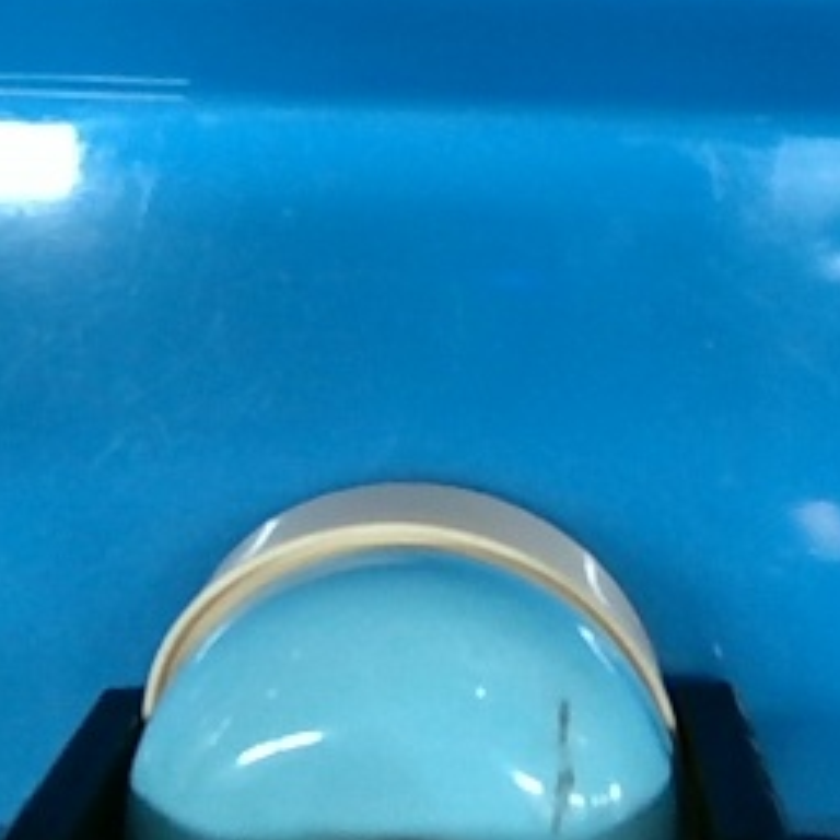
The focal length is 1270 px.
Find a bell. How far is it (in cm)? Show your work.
Pixel: (411, 795)
Edges: (132, 769), (677, 769)
Size in pixels = 677 − 132 = 545 px
Actual size ≈ 5.6 cm
Distance = focal length × actual size ÷ size in pixels = 1270 × 5.6 ÷ 545 = 13.0 cm
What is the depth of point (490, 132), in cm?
15.1
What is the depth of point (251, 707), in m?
0.124
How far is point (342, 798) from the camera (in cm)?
12.0
